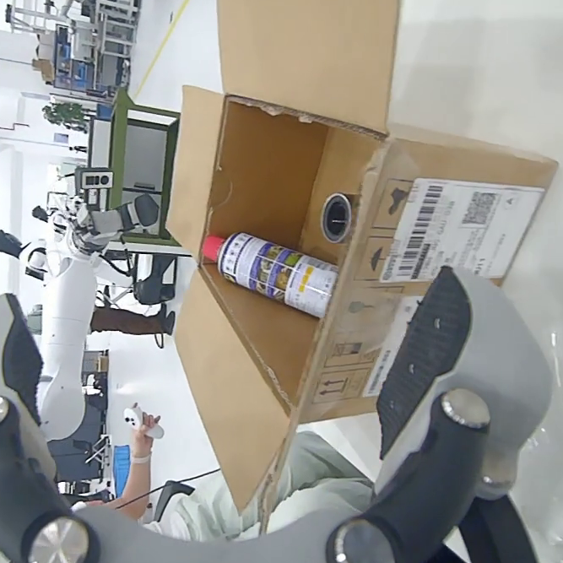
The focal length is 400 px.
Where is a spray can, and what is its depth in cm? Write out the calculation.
Pixel: (295, 278)
Edge pixels: (258, 292), (277, 244)
Size in pixels = √((277 − 258)² + (292 − 244)²) = 52 px
True size ≈ 6.2 cm
Distance from the camera = focal length × true size ÷ size in pixels = 400 × 6.2 ÷ 52 = 47.7 cm
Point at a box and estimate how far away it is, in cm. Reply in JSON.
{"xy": [425, 195], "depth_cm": 26.5}
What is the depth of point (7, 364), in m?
0.093
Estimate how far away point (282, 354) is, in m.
0.405
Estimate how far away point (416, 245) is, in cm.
28.4
